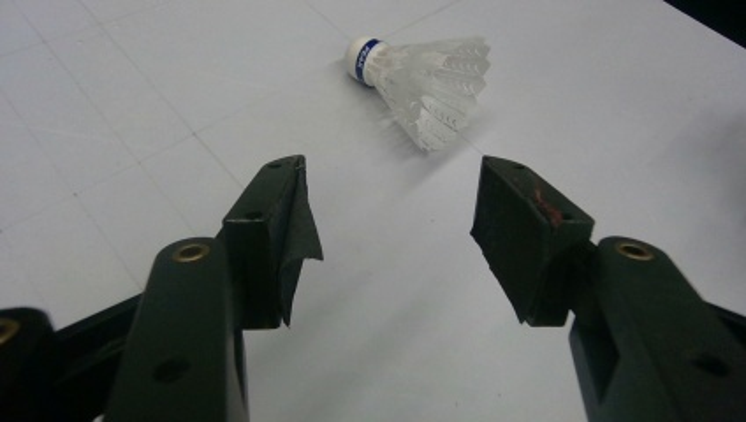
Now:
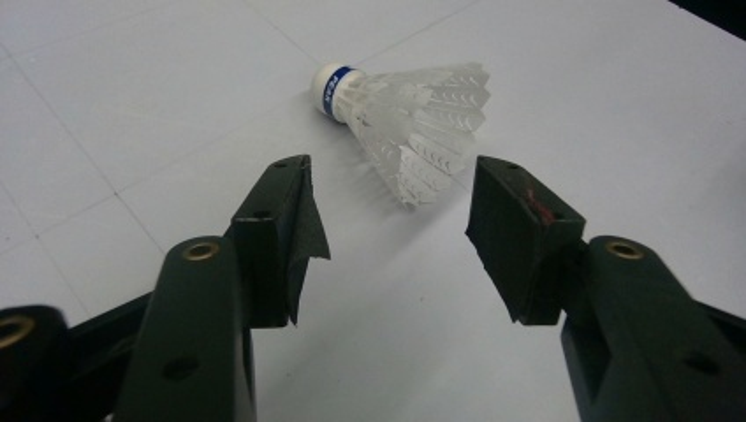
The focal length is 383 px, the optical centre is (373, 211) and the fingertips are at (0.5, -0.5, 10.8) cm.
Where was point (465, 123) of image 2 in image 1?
[469, 89]
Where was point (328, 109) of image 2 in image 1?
[359, 74]
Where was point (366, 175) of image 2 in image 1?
[389, 127]
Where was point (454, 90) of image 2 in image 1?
[461, 60]
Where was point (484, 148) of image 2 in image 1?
[485, 111]
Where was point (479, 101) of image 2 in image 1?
[481, 69]
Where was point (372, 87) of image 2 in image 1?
[396, 56]
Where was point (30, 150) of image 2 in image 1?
[124, 99]
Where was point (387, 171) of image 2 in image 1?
[410, 121]
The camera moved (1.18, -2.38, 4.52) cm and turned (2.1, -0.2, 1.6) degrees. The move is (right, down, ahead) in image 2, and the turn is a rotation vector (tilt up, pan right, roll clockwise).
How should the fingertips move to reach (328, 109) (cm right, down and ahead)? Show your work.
Same point in image 1: (359, 74)
Lens distortion: small
Without the rotation = (359, 74) rotated by (-2.1, 0.2, -1.6) degrees = (357, 90)
Parallax in x = 357 − 328 = 29 px
Pixels from centre = 357 − 373 = -16 px
Depth = (focal length × move right − pixels from centre × move ahead) ÷ parallax = (383 × 1.18 − (-16) × 4.52) ÷ 29 = (451.94 − (-72.32)) ÷ 29 = 524.26 ÷ 29 = 18.1 cm
Right of the camera = (x − centre x) × depth ÷ focal length = (328 − 373) × 18.1 ÷ 383 = -2.1 cm
Down from the camera = (y − centre y) × depth ÷ focal length = (109 − 211) × 18.1 ÷ 383 = -4.8 cm
Offset = (right, down, depth) − fingertips = (-2.1, -4.8, 18.1) − (0.5, -0.5, 10.8) = (-2.6, -4.3, 7.3) cm
Between the fingers? no
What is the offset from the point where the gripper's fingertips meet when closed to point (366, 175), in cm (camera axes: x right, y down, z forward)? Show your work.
Same point in image 1: (389, 127)
Lens distortion: small
Without the rotation = (389, 127) rotated by (-2.1, 0.2, -1.6) degrees = (388, 141)
Parallax in y = 141 − 175 = -34 px
Pixels from centre = 141 − 211 = -70 px
Depth = (focal length × move down − pixels from centre × move ahead) ÷ parallax = (383 × (-2.38) − (-70) × 4.52) ÷ (-34) = (-911.54 − (-316.4)) ÷ (-34) = -595.14 ÷ (-34) = 17.5 cm
Right of the camera = (x − centre x) × depth ÷ focal length = (366 − 373) × 17.5 ÷ 383 = -0.3 cm
Down from the camera = (y − centre y) × depth ÷ focal length = (175 − 211) × 17.5 ÷ 383 = -1.6 cm
Offset = (right, down, depth) − fingertips = (-0.3, -1.6, 17.5) − (0.5, -0.5, 10.8) = (-0.8, -1.1, 6.7) cm
Between the fingers? no
